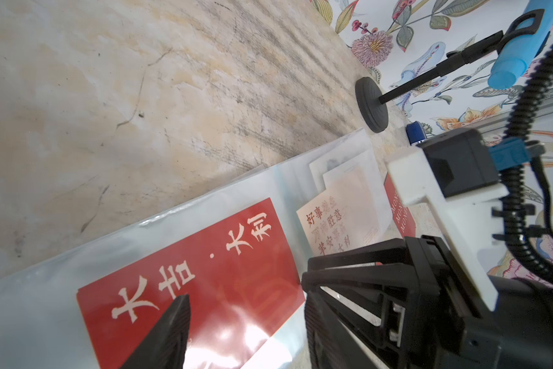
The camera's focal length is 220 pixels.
- Relative to the gripper's current aim, how far over and up or down is the blue cylinder @ column 503, row 70?
(1) 31.1cm to the left, 8.6cm down (2) 31.1cm to the left, 8.6cm up (3) 31.1cm to the right, 8.6cm up (4) 31.1cm to the right, 8.6cm down
- (3) 31.1cm to the right, 8.6cm up
- What distance lies between the red-and-white card @ column 229, row 265 and the tips of the gripper?
(1) 6.1cm (2) 12.3cm
- (1) 6.1cm
- Would the gripper still be short of the blue cylinder @ column 503, row 70 after advancing 9cm in the direction it points?
(1) No (2) Yes
- (2) Yes
